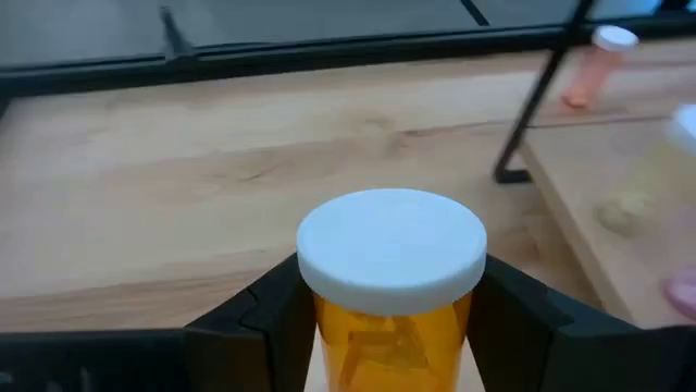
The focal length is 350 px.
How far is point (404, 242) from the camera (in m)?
0.081
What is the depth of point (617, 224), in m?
0.178
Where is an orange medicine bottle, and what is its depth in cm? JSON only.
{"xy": [388, 327], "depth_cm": 7.5}
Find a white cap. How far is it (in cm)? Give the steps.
Location: (392, 248)
Endpoints: (297, 252), (485, 252)
Size in the image = 485 - 297 = 188 px
Real size ~ 4.3 cm
Distance = focal length * real size / size in the image = 350 * 4.3 / 188 = 8.0 cm
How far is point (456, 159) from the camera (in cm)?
26.4
